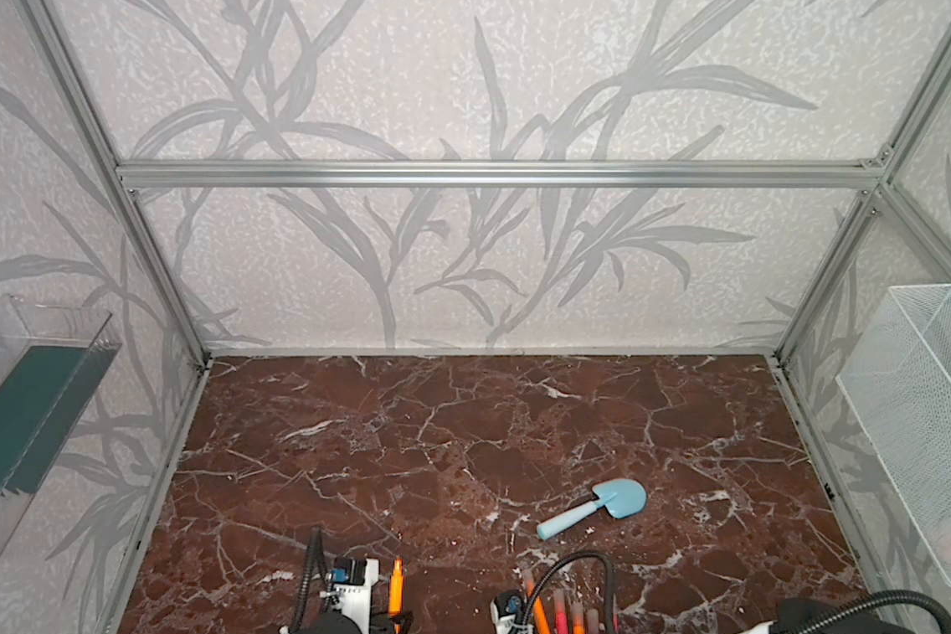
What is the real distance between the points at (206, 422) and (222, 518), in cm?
21.8
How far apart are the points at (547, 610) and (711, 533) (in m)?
0.303
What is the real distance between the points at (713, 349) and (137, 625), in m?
1.151
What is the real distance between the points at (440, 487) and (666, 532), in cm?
37.4
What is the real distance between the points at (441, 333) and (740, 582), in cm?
70.1
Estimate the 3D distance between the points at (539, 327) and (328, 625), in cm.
78.6
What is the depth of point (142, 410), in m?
1.091
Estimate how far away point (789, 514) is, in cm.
101.0
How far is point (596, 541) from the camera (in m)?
0.978
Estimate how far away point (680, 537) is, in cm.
98.6
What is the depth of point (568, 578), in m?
0.938
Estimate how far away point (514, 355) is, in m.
1.254
